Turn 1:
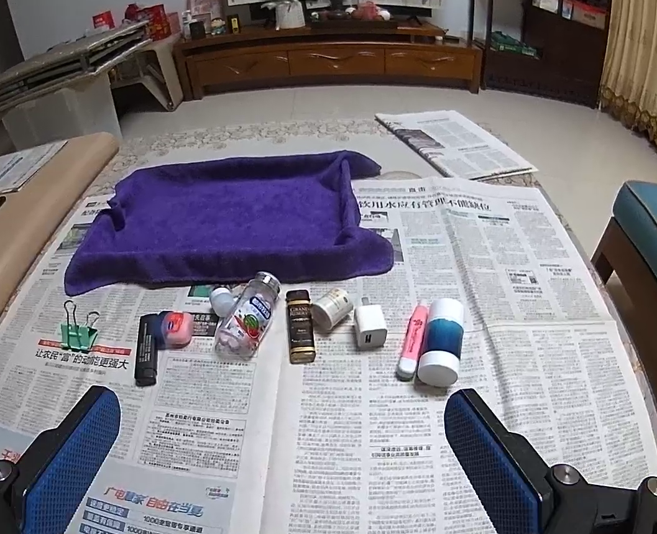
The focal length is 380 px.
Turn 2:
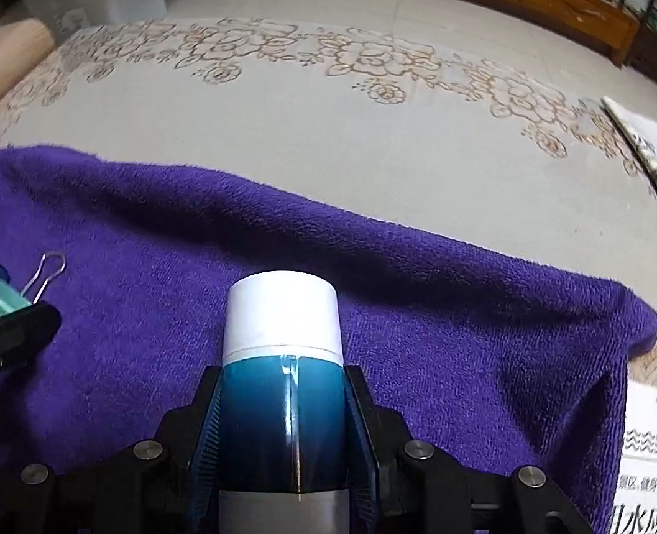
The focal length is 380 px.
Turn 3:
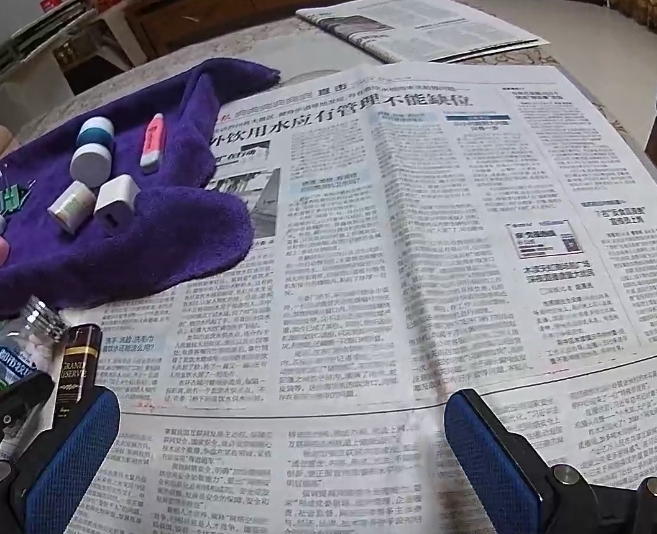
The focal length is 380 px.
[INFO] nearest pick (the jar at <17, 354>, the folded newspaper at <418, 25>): jar
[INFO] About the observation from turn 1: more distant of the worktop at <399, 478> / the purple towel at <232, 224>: purple towel
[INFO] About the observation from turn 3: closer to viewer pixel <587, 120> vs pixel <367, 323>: pixel <367, 323>
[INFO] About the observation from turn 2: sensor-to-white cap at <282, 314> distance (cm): 10
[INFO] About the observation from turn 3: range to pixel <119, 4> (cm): 154
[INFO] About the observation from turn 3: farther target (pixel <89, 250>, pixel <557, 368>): pixel <89, 250>
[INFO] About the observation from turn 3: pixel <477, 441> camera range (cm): 9
